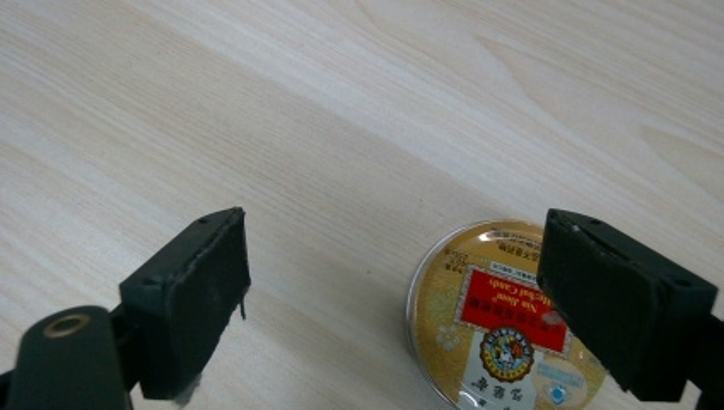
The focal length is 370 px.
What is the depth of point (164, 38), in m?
0.169
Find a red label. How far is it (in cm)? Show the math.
Position in the image: (504, 303)
Edges: (513, 327), (526, 286)
Span in the image = sqrt((526 - 513)^2 + (327 - 286)^2) = 43 px
Actual span: about 1.4 cm
Depth = focal length * actual span / span in the image = 370 * 1.4 / 43 = 12.0 cm
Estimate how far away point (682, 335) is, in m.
0.061
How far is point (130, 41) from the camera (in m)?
0.168
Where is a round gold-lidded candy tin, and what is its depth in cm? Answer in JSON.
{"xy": [504, 359], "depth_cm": 11.8}
